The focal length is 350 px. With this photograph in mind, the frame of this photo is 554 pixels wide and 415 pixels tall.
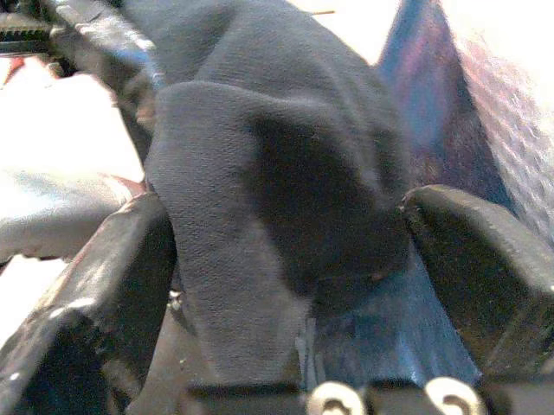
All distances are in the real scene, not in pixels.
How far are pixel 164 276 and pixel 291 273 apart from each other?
41 mm

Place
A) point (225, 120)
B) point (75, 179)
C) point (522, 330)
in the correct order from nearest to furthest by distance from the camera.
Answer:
point (522, 330) < point (225, 120) < point (75, 179)

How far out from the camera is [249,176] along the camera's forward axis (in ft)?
0.296

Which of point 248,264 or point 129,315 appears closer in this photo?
point 129,315

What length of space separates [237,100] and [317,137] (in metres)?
0.023

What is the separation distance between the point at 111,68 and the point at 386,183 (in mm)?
96

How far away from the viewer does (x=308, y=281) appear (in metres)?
0.113

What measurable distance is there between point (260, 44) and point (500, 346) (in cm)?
9.6

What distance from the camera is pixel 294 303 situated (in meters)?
0.108

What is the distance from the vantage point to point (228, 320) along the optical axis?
0.092 m

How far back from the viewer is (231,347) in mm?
94

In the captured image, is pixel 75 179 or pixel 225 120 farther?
pixel 75 179

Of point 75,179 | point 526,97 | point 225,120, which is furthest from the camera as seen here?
point 75,179

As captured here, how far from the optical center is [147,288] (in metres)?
0.071

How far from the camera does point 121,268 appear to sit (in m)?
0.063

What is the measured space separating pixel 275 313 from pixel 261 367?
1.5 centimetres

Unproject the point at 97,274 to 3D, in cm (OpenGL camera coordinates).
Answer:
(-3.1, -1.2, -6.1)

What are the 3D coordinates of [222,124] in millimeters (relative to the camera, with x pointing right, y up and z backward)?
(-14, 21, -92)

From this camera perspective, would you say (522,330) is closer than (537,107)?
Yes

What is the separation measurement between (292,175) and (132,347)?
56mm

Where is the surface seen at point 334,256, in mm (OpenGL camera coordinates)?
(18, -17, -113)

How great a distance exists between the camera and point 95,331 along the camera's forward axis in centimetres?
5.7

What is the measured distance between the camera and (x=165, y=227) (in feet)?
0.267
